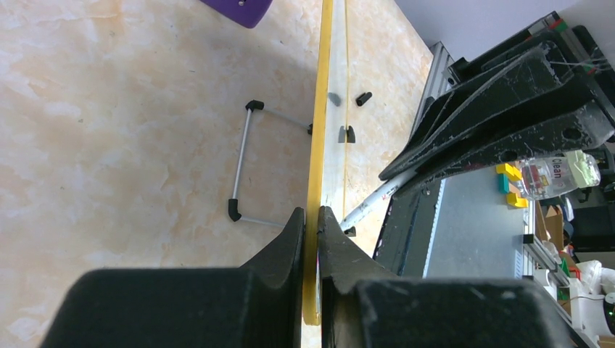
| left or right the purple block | left |
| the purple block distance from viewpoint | 16.0 inches |
